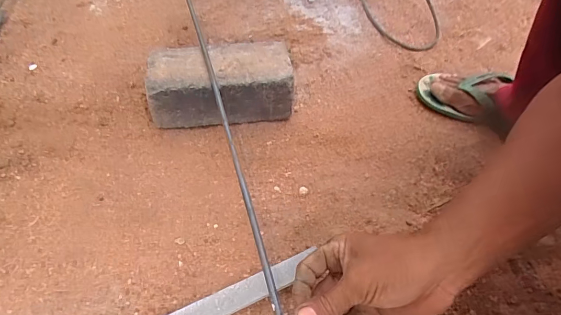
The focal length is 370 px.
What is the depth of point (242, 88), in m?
0.520
